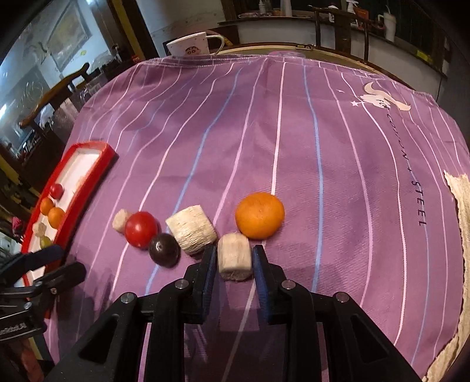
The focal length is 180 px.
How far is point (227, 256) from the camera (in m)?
0.11
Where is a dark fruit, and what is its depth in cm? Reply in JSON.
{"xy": [164, 248], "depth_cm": 12.4}
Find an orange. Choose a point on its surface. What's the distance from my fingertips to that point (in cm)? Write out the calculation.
Where the fingertips would meet: pixel (233, 252), depth ≈ 12.9 cm
Orange: pixel (260, 214), depth ≈ 11.5 cm
Ahead = object depth - fingertip depth = 11.5 - 12.9 = -1.4 cm
Right of the fingertips ≈ 1.7 cm
Down from the fingertips ≈ -2.9 cm
Straight-line distance = sqrt(ahead^2 + right^2 + down^2) = sqrt((-1.4)^2 + 1.7^2 + (-2.9)^2) = 3.6 cm
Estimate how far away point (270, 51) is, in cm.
38.7
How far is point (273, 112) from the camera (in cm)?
19.9
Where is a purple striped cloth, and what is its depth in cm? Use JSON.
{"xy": [354, 150], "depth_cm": 15.2}
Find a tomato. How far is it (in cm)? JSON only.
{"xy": [141, 227], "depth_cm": 13.4}
